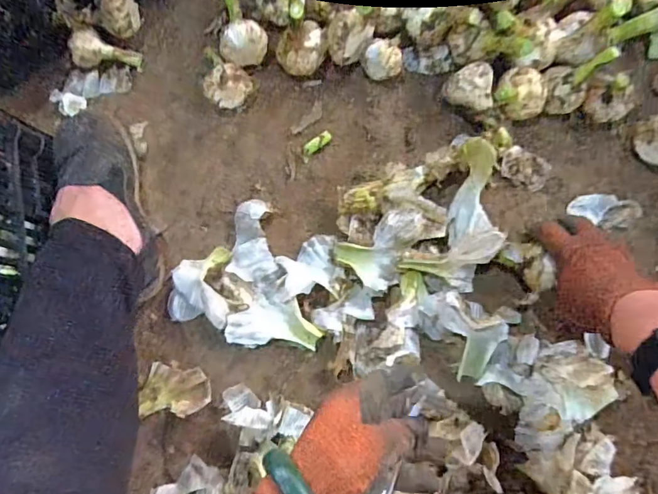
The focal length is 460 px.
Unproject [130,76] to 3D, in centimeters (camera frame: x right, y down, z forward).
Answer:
(-24.4, -20.9, 56.8)

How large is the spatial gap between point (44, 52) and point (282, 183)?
0.33 metres

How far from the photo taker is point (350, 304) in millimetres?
517

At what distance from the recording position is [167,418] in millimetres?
543

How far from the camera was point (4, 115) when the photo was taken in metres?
0.47

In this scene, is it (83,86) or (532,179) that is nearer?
(532,179)

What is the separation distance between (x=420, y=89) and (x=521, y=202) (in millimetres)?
170

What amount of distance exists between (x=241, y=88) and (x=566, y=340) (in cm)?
44.7

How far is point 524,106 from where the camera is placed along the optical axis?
1.601ft

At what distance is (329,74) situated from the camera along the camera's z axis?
1.751 ft

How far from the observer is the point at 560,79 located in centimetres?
48.7

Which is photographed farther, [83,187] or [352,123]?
[352,123]

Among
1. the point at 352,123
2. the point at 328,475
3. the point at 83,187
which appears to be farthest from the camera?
the point at 352,123

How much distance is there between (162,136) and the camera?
1.836 ft

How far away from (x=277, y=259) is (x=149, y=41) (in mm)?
314

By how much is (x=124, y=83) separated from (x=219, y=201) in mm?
191

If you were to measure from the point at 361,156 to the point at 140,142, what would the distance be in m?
0.27

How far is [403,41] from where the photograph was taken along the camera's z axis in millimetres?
520

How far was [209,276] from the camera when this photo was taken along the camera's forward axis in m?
0.52

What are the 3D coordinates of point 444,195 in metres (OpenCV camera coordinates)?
(0.131, -0.058, 0.523)

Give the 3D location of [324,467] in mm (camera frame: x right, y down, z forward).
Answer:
(-3, 129, 272)

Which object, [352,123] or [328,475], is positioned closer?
[328,475]

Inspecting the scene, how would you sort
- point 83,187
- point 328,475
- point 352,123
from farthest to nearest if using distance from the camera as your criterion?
point 352,123 → point 83,187 → point 328,475
